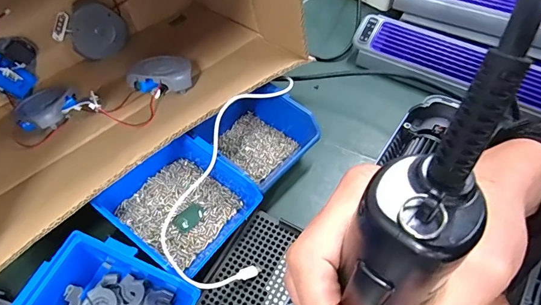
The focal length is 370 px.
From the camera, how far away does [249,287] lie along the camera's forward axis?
36.5cm

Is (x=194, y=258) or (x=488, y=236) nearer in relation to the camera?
(x=488, y=236)

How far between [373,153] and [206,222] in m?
0.218

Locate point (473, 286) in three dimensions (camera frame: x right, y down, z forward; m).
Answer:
(0.079, 0.052, 0.146)

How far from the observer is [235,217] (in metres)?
0.403

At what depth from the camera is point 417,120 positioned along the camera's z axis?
42.7 centimetres

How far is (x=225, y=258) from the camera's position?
1.263 feet

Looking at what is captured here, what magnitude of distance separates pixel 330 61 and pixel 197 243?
13.47 inches

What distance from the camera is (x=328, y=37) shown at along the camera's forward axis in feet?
1.971

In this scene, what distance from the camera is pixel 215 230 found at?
39.4cm

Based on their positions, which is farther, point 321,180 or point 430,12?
point 430,12

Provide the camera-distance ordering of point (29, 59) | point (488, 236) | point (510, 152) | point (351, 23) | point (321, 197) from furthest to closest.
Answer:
point (351, 23)
point (29, 59)
point (321, 197)
point (510, 152)
point (488, 236)

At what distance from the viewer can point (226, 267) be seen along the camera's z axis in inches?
14.91

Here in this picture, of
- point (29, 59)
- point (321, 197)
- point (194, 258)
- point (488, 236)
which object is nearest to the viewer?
point (488, 236)

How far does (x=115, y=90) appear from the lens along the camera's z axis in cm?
48.8

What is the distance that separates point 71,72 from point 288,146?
0.345 m

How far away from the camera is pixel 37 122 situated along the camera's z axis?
43.5 centimetres

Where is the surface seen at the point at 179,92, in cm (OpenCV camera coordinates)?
(-10.9, -7.2, 44.8)

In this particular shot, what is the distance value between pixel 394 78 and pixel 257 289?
34.5 cm

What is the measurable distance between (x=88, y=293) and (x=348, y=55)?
0.453m

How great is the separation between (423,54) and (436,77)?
0.039 metres

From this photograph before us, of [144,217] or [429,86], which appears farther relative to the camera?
[429,86]

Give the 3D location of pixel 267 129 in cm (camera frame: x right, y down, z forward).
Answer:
(-0.4, -2.9, 47.6)
